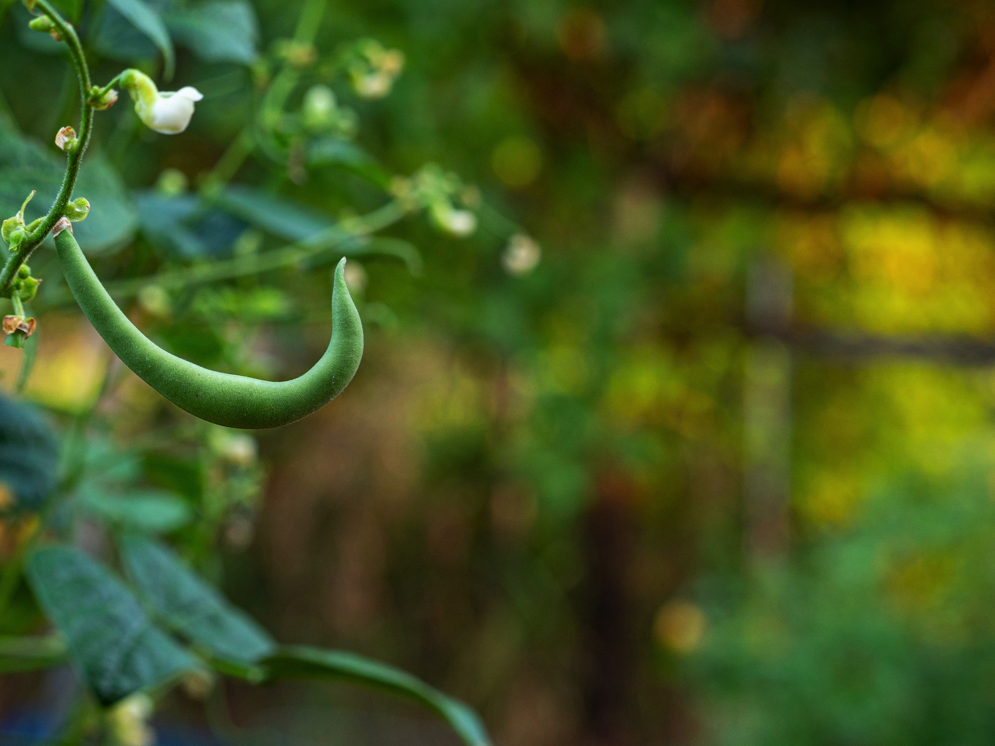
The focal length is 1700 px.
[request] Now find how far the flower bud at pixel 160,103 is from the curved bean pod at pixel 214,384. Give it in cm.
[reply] 7.5 cm
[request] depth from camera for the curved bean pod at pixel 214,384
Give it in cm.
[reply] 37.9 cm
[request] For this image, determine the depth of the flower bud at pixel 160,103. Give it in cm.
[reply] 40.8 cm
